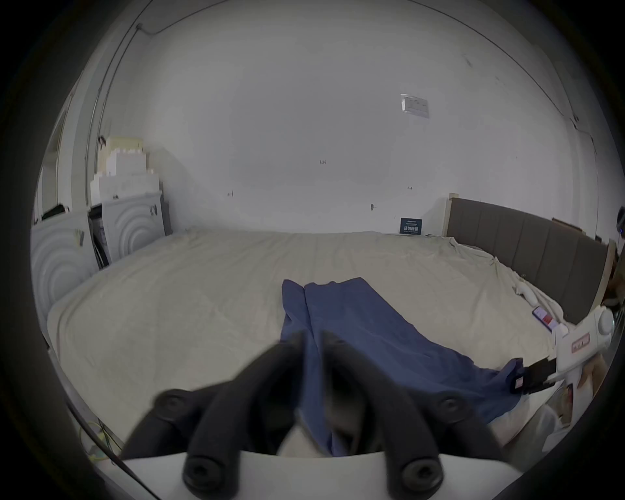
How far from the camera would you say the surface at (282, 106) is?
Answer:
970 millimetres
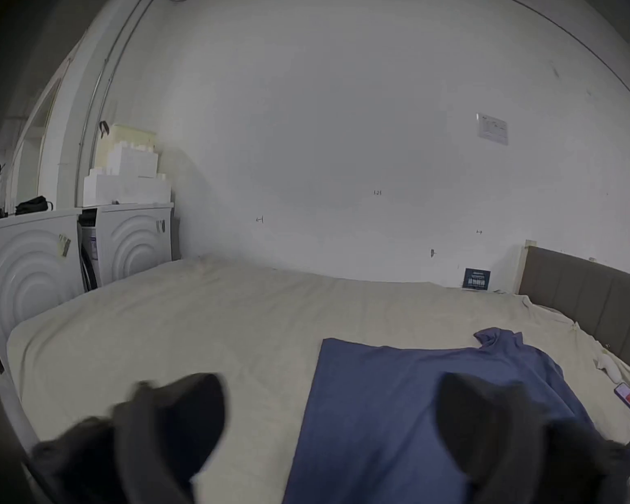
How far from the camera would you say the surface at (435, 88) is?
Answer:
986 millimetres
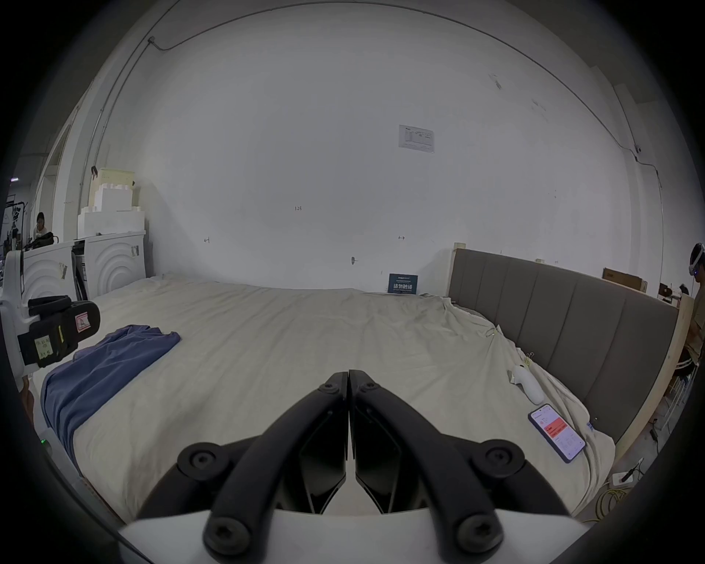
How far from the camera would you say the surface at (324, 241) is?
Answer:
1171 millimetres
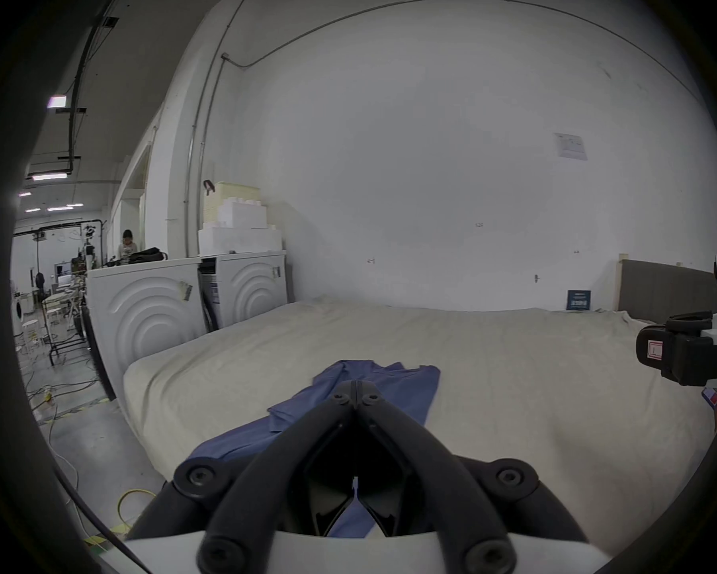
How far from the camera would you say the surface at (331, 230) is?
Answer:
1453 millimetres
